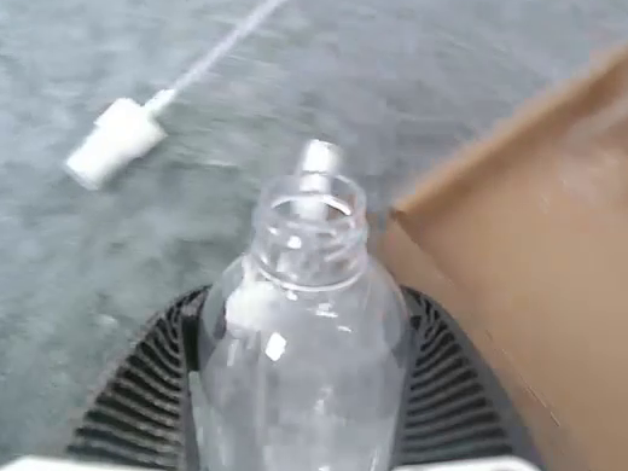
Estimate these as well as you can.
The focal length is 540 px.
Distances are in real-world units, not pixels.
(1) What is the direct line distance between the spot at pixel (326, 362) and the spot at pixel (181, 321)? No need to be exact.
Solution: 3 centimeters
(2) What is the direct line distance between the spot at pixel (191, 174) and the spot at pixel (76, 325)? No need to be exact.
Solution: 8 centimeters
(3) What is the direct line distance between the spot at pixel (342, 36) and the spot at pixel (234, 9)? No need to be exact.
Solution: 6 centimeters
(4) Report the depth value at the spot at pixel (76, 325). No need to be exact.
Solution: 24 centimeters
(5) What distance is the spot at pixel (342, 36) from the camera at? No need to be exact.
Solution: 29 centimeters
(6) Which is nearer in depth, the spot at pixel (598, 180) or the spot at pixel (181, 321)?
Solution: the spot at pixel (181, 321)
